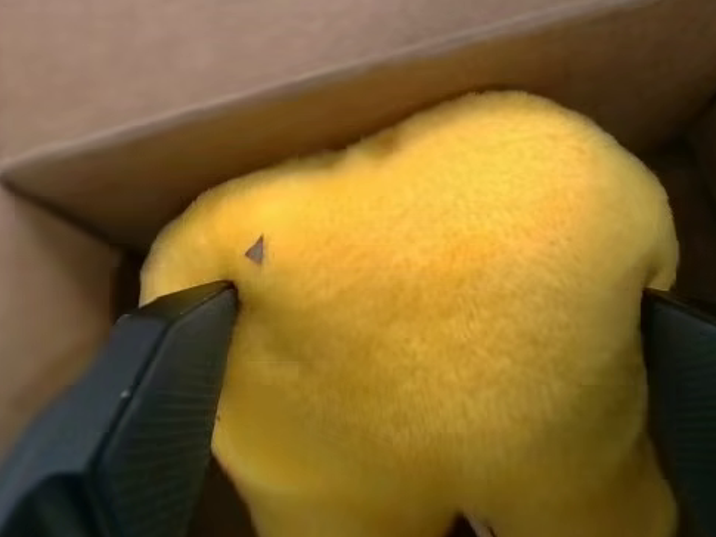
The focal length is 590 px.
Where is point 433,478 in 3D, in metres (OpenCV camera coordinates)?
(0.012, 0.033, 0.091)

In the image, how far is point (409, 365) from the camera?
0.283 ft

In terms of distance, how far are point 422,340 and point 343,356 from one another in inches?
0.50

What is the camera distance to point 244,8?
0.10 metres

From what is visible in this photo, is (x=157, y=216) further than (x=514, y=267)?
Yes

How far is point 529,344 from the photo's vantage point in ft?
0.27

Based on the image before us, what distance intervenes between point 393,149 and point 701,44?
0.201ft

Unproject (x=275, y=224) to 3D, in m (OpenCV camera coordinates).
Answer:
(-0.013, -0.007, 0.092)

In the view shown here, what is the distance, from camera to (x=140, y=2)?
101mm

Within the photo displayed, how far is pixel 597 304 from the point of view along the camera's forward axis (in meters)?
0.09

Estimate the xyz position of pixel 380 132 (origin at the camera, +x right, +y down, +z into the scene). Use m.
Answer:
(0.004, -0.023, 0.099)

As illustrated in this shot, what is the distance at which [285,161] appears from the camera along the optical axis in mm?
103

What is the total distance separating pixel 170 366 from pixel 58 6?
0.243ft

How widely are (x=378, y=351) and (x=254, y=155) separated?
4.1 centimetres

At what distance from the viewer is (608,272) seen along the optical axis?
85 mm

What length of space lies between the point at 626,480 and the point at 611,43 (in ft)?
0.24

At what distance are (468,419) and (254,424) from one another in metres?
0.04

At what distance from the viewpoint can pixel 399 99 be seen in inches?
3.76

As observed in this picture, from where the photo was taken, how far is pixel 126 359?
0.07 meters
